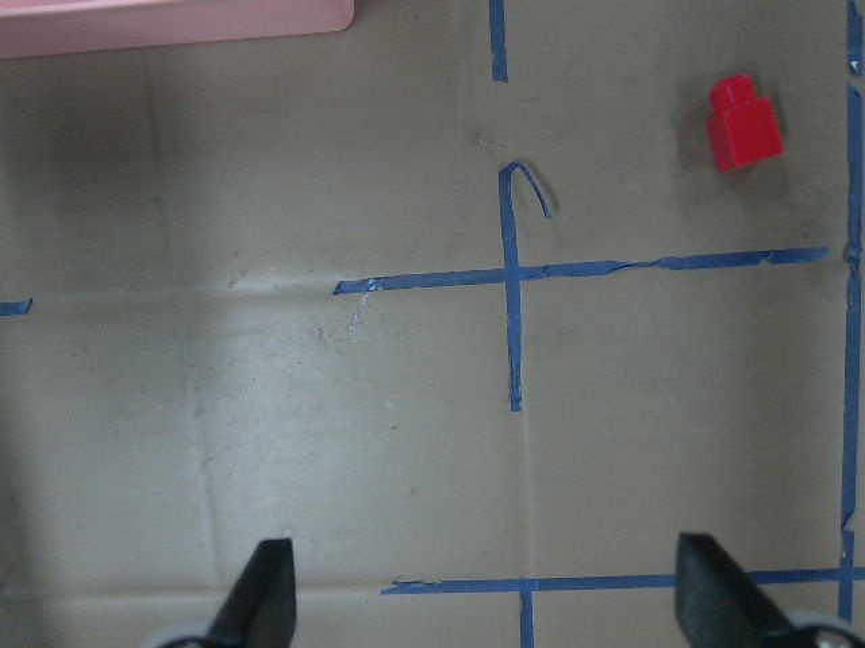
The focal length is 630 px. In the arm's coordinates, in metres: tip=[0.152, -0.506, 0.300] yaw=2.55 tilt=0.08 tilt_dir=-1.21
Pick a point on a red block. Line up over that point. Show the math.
Red block: at (744, 124)
Going straight down, the gripper lands at: (480, 374)
Error right in the picture ~ 0.171 m
Error up in the picture ~ 0.165 m
Picture right, in the arm's axes = (cos(yaw), sin(yaw)) = (cos(2.55), sin(2.55)) = (-0.830, 0.558)
Picture up, in the arm's axes = (-sin(yaw), cos(yaw)) = (-0.558, -0.830)
Move = error right * picture right + error up * picture up = 0.171 * (-0.830, 0.558) + 0.165 * (-0.558, -0.830) = (-0.234, -0.042) m
New position = tip + move = (0.152, -0.506) + (-0.234, -0.042) = (-0.082, -0.548) m
Distance to move = sqrt((-0.234)**2 + (-0.042)**2) = 0.238 m
Lined up already (within 0.02 m)? 0.238 >= 0.02, so no
